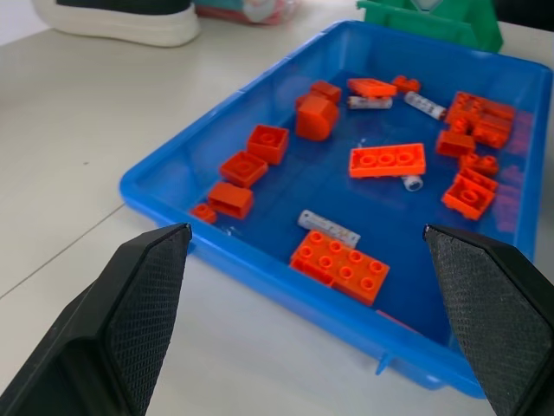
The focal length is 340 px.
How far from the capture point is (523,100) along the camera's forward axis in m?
0.33

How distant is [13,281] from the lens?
216 mm

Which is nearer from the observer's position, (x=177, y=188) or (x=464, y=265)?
(x=464, y=265)

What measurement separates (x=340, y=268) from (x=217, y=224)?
9.3 centimetres

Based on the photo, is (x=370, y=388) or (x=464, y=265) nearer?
(x=464, y=265)

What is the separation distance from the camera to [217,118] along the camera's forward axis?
9.78 inches

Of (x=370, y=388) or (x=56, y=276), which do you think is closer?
(x=370, y=388)

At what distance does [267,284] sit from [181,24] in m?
0.41

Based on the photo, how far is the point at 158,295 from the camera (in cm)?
7.7

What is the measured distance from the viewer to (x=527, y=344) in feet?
0.20

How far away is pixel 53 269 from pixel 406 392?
0.23m

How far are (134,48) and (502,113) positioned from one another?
453 mm

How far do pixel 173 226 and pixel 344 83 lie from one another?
350mm

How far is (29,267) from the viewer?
22.3 centimetres

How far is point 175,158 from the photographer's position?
0.23 meters

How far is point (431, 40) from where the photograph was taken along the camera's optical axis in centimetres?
35.5

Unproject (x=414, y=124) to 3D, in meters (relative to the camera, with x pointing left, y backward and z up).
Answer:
(-0.137, -0.338, 0.087)

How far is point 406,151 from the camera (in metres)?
0.28

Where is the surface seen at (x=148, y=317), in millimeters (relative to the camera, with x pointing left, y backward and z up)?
(27, -71, -23)

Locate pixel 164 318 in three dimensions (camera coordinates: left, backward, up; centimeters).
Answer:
(2.7, -8.0, -2.6)

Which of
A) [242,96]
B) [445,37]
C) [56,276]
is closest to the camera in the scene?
[56,276]

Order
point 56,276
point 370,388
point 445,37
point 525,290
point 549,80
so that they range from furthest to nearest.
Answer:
point 445,37 > point 549,80 > point 56,276 > point 370,388 > point 525,290

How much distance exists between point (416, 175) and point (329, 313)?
0.539 ft
